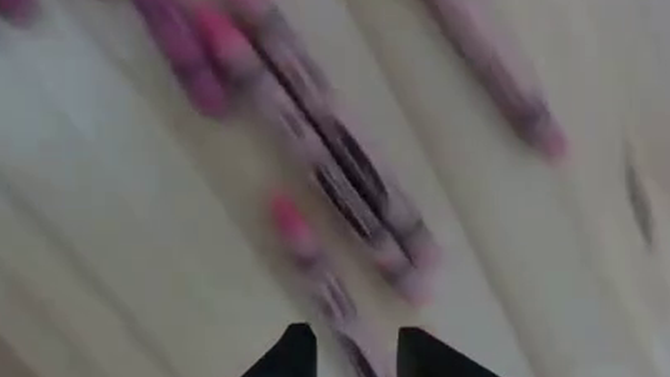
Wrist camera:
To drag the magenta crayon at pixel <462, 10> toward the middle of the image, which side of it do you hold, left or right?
left
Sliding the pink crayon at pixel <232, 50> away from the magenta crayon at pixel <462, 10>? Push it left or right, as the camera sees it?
left
